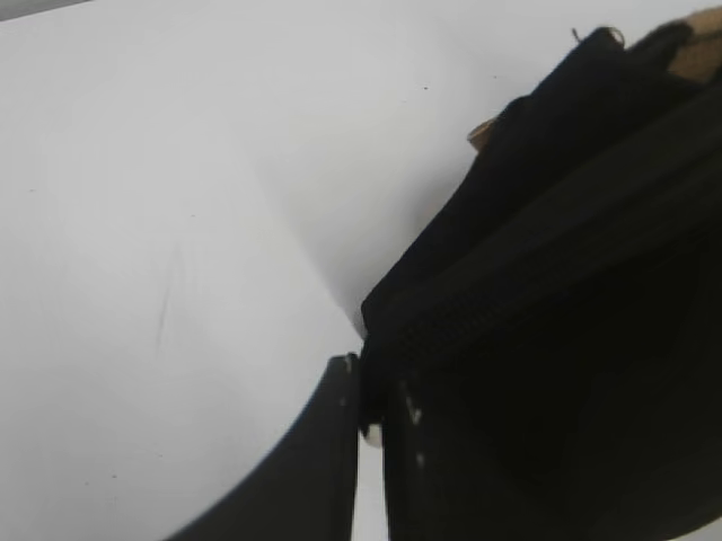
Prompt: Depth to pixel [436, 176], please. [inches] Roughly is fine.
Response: The estimated depth of pixel [436, 176] from the camera is 12 inches.

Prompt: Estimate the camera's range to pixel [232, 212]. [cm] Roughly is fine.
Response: Measured from the camera, pixel [232, 212] is 27 centimeters away.

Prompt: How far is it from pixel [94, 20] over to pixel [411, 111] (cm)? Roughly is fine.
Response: distance from pixel [94, 20] to pixel [411, 111] is roughly 19 centimeters

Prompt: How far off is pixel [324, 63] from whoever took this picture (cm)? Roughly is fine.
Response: Pixel [324, 63] sits 34 centimeters from the camera.

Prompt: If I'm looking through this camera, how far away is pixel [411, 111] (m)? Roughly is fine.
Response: Pixel [411, 111] is at a depth of 0.33 meters.

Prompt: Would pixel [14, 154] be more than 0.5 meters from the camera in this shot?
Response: no

